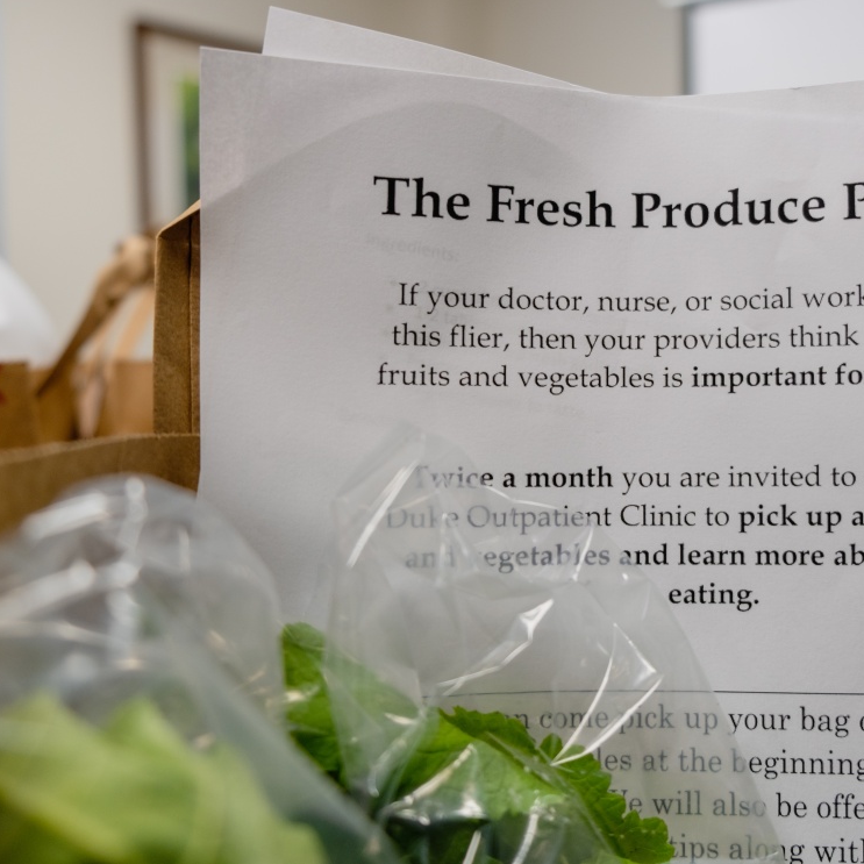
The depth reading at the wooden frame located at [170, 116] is 275 centimeters.
